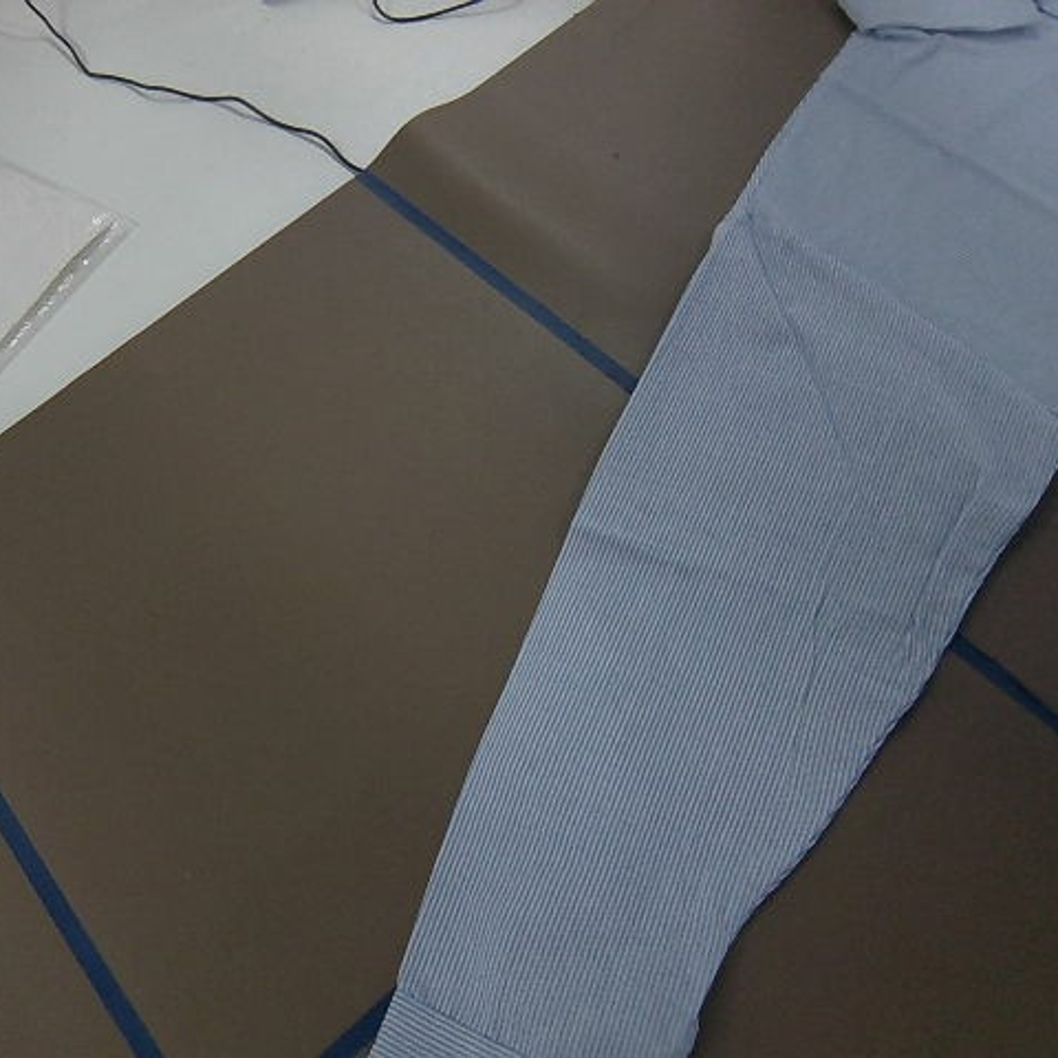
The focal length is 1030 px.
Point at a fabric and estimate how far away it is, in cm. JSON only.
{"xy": [862, 397], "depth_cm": 54.3}
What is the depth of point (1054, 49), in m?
0.63
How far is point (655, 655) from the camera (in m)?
0.50
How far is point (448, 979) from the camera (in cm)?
44.5
